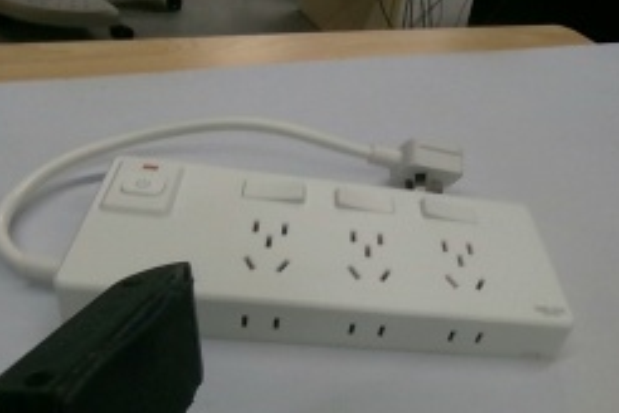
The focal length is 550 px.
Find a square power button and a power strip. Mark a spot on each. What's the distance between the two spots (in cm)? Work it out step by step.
Square power button: at (142, 192), depth: about 24.2 cm
Power strip: at (338, 263), depth: about 23.9 cm
Difference across the image: about 9.3 cm
Depth difference = 24.2 - 23.9 = 0.3 cm
Distance = sqrt(difference across the image^2 + depth difference^2) = sqrt(9.3^2 + 0.3^2) = 9.3 cm
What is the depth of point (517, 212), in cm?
29.5
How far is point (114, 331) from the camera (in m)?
0.069
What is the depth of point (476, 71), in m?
0.484
